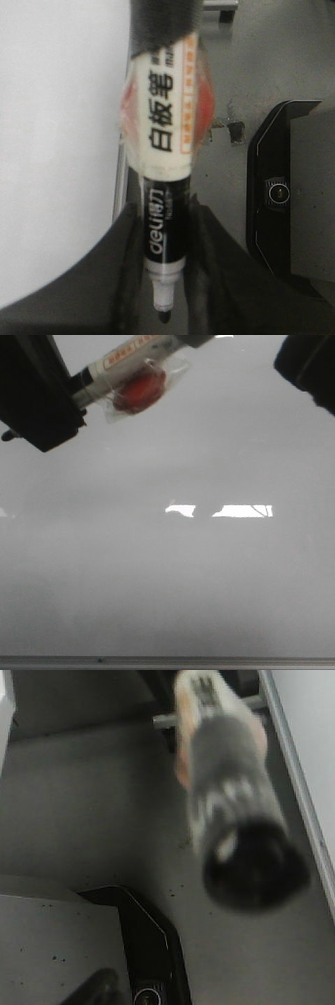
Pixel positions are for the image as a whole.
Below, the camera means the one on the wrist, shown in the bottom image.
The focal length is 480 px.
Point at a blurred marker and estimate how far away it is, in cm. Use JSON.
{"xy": [233, 812], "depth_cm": 10.1}
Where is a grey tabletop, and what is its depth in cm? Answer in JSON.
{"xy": [248, 980], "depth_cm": 108.5}
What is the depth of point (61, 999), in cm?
66.8
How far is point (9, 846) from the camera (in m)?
1.176
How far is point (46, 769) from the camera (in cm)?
123.9
